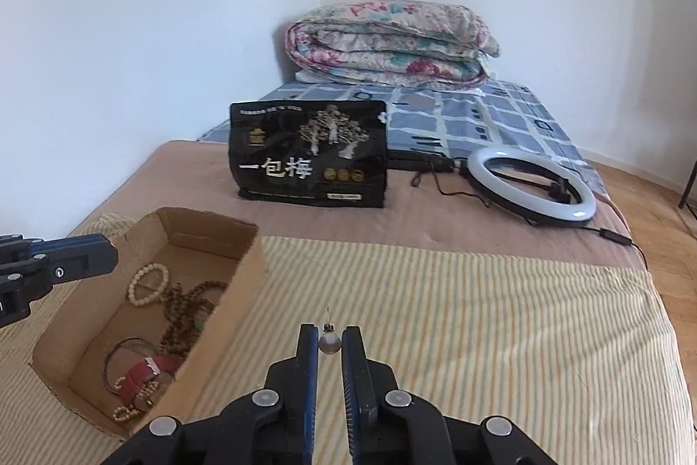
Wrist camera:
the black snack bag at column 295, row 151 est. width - 15.1 cm
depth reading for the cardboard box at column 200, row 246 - 40.6 cm
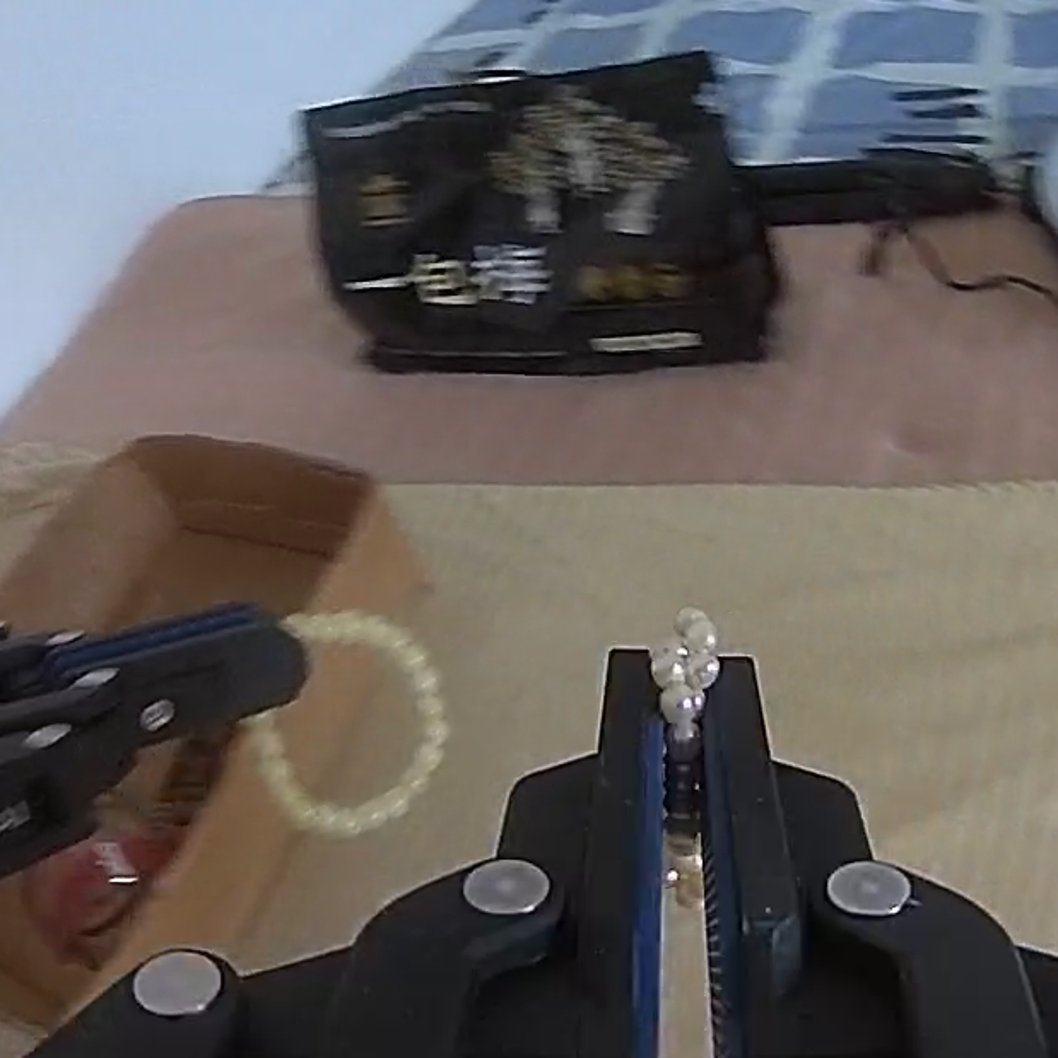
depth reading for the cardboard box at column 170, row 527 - 49.4 cm
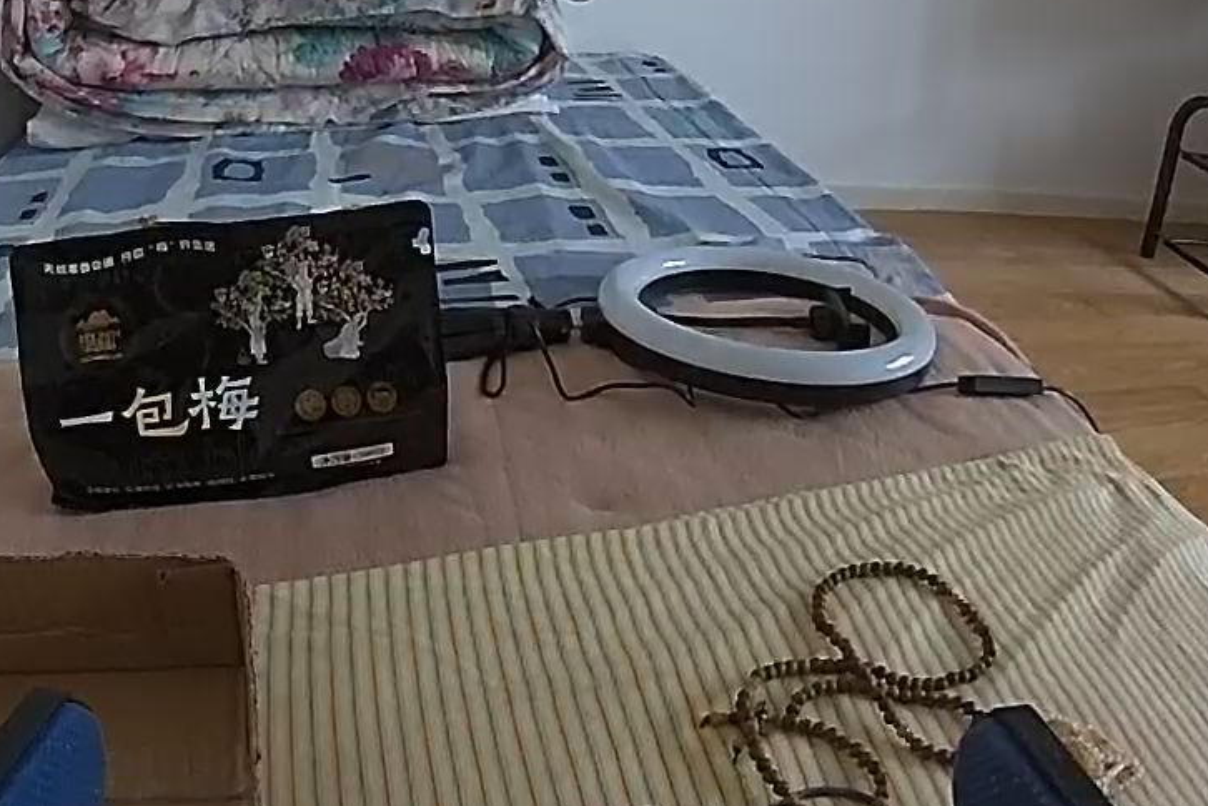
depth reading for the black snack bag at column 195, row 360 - 53.7 cm
